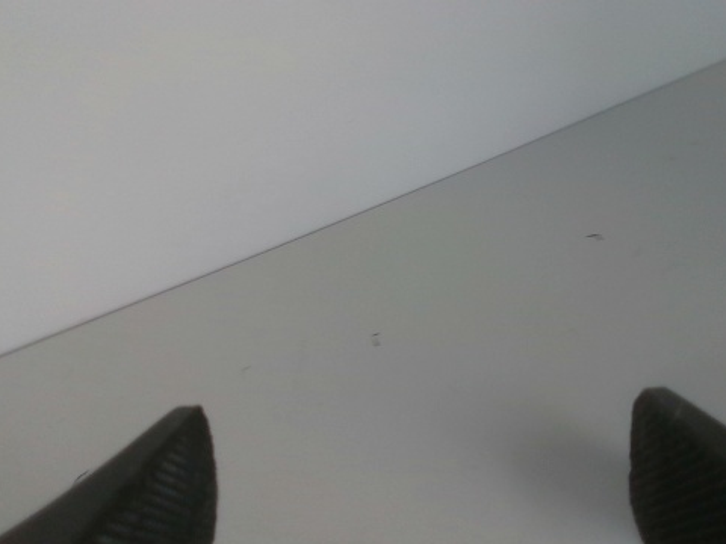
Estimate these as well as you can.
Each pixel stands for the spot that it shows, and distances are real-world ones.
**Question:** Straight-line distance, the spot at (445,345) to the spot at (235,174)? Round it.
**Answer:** About 9 inches.

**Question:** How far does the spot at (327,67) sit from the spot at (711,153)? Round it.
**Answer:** About 15 inches.

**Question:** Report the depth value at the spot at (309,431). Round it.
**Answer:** About 21 inches.

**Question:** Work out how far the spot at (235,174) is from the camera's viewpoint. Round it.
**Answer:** About 23 inches.

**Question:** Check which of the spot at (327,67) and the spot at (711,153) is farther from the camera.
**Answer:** The spot at (711,153).

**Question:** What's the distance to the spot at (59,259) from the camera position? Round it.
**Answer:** About 23 inches.

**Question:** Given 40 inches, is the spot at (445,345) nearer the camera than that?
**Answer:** Yes.

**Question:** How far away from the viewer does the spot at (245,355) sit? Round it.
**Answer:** About 23 inches.

